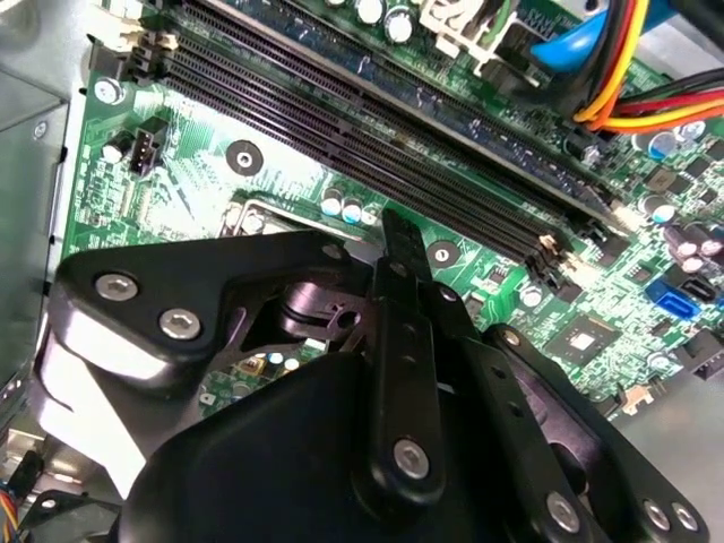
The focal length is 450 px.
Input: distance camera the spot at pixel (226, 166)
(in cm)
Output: 14.7 cm
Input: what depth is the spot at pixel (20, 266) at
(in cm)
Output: 16.4 cm
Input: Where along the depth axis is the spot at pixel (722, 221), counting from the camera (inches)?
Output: 5.9 in
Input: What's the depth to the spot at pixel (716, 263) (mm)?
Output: 154 mm
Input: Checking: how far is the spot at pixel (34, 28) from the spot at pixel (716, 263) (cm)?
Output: 23.3 cm
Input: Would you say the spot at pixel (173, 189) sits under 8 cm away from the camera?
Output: No
